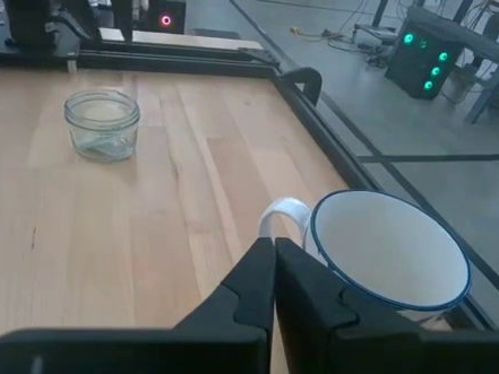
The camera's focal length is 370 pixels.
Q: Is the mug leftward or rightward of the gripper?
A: right
